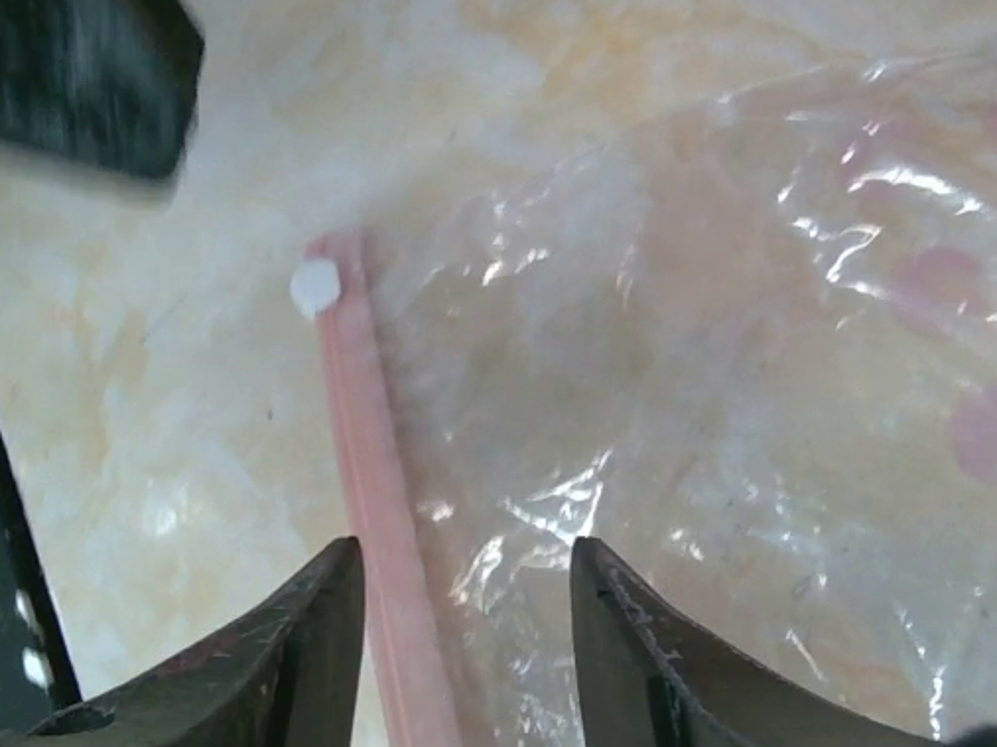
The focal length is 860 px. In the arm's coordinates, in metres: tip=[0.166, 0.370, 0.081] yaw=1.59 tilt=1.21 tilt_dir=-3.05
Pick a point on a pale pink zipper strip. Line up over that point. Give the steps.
Pale pink zipper strip: at (424, 734)
Spot straight below the gripper: (521, 611)
Gap right in the image ≈ -0.025 m
Gap up in the image ≈ -0.030 m
Image right, in the arm's axes = (cos(yaw), sin(yaw)) = (cos(1.59), sin(1.59)) = (-0.019, 1.000)
Image up, in the arm's axes = (-sin(yaw), cos(yaw)) = (-1.000, -0.019)
Move = gap right × image right + gap up × image up = -0.025 × (-0.019, 1.000) + (-0.030) × (-1.000, -0.019) = (0.030, -0.024) m
Goal = tip + move = (0.166, 0.370) + (0.030, -0.024) = (0.196, 0.346) m
Length of the move = √(0.030² + (-0.024)²) = 0.038 m
Lined up to begin with (within 0.02 m)? 0.038 ≥ 0.02, so no
